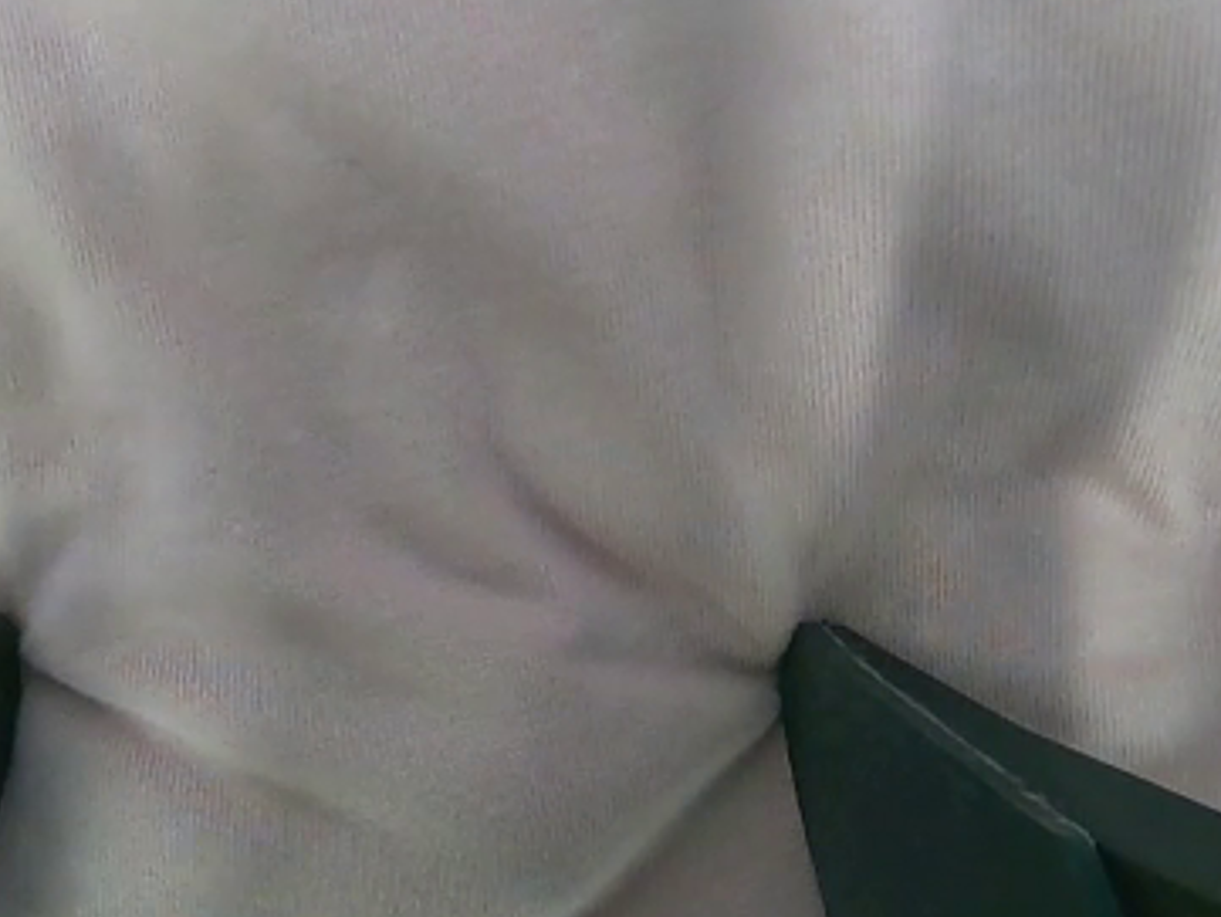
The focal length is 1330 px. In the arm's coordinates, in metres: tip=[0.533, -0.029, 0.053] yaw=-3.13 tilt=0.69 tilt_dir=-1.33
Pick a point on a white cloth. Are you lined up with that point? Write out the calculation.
White cloth: pixel (417, 214)
Going straight down, the gripper lands at: (392, 652)
Gap right in the image ≈ 0.004 m
Gap up in the image ≈ 0.048 m
Image right, in the arm's axes = (cos(yaw), sin(yaw)) = (cos(-3.13), sin(-3.13)) = (-1.000, -0.012)
Image up, in the arm's axes = (-sin(yaw), cos(yaw)) = (0.012, -1.000)
Move = gap right · image right + gap up · image up = 0.004 · (-1.000, -0.012) + 0.048 · (0.012, -1.000) = (-0.003, -0.048) m
Target = tip + move = (0.533, -0.029) + (-0.003, -0.048) = (0.530, -0.077) m
Length of the move = √((-0.003)² + (-0.048)²) = 0.048 m
Lined up (within 0.02 m)? 0.048 ≥ 0.02, so no
